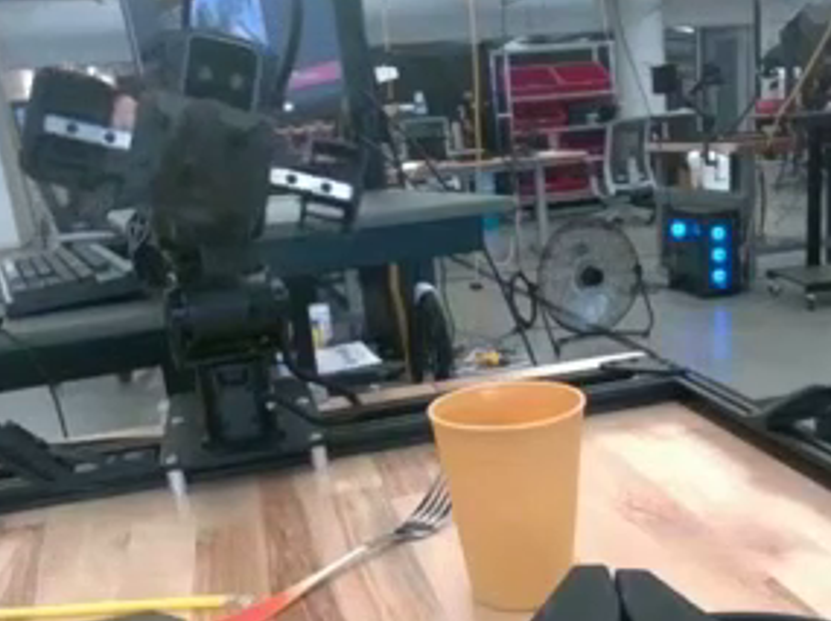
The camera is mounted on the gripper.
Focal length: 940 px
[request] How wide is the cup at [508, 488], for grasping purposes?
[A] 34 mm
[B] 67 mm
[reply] [B]
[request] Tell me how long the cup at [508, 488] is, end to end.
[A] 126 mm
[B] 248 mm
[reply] [A]
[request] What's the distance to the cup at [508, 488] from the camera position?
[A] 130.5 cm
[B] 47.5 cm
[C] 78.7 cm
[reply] [B]
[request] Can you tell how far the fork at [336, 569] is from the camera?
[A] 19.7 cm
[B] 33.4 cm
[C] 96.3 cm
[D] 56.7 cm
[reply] [D]
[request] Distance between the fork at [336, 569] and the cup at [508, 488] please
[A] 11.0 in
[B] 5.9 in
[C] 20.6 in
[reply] [B]
